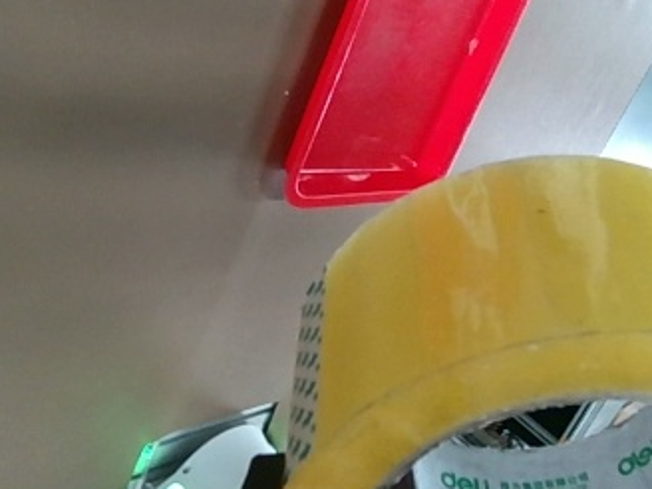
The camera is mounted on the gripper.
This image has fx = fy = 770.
Q: Depth reading at the tape at pixel x=575, y=338? No need to be exact. Spell it out.
A: One hundred sixteen millimetres.
Q: is the spot at x=30, y=470 further away than 300 millimetres from cam
Reply YES or NO.
A: YES.
Q: At what distance from the camera does the spot at x=621, y=98 appear? No need to be exact. Spell it out.
A: One thousand two hundred eighty-nine millimetres.
